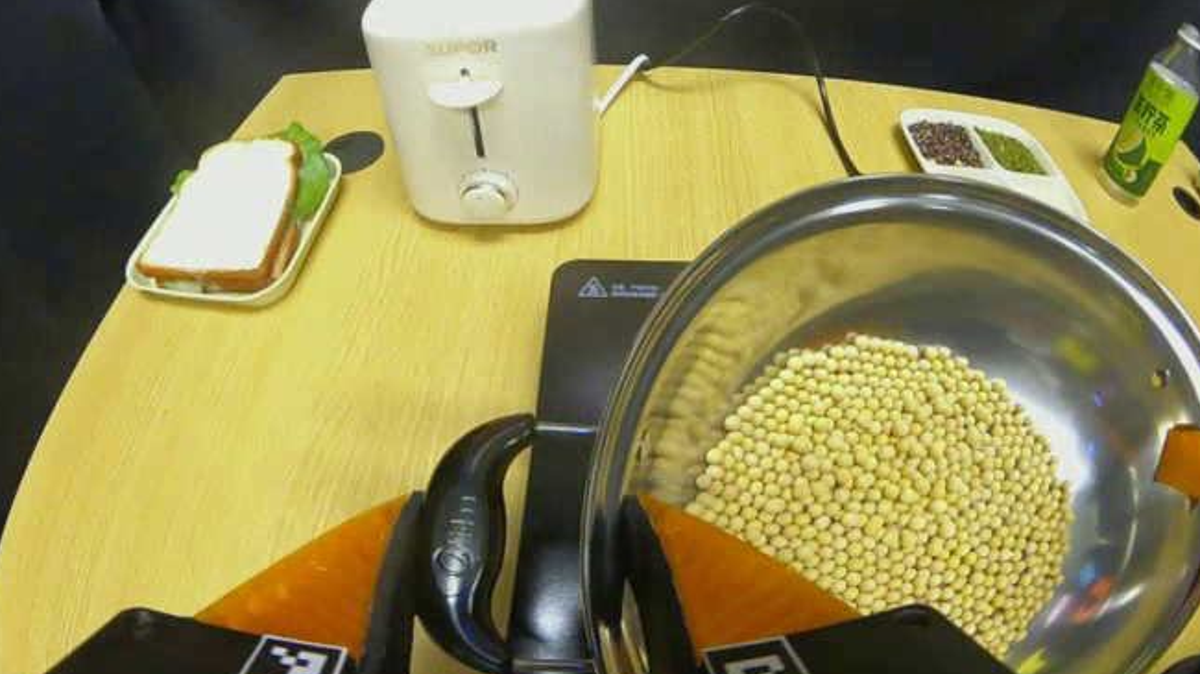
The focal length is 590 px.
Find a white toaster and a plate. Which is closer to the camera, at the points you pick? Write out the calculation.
White toaster: at (479, 28), depth ≈ 26.3 cm
Plate: at (264, 296), depth ≈ 32.9 cm
Compare the depths: 26.3 < 32.9
Closer: white toaster
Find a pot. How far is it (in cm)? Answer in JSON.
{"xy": [922, 259], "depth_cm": 19.6}
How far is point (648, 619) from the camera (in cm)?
8.6
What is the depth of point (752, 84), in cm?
47.9
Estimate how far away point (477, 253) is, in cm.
36.0
